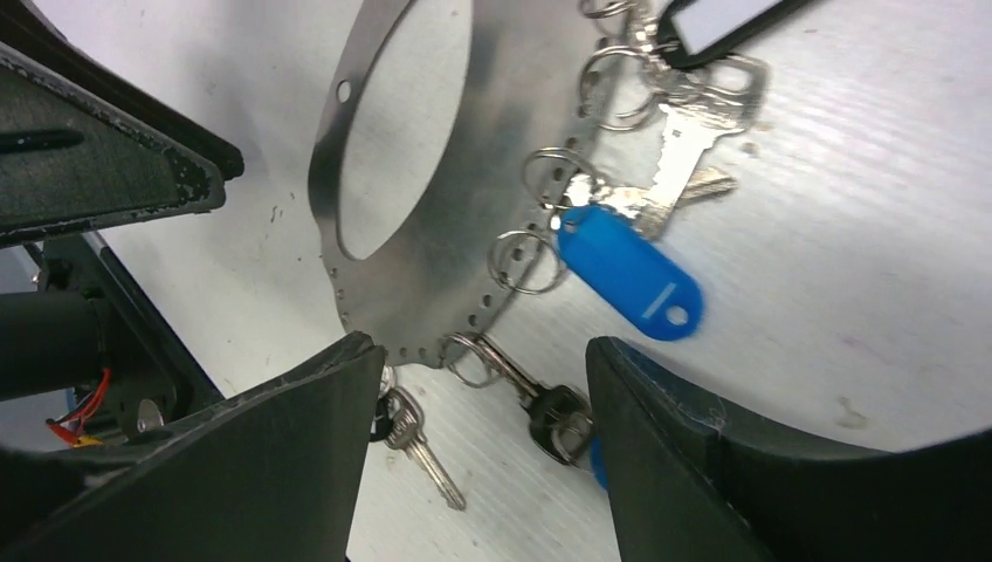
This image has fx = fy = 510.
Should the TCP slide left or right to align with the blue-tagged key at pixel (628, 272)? Right for the blue-tagged key at pixel (628, 272).
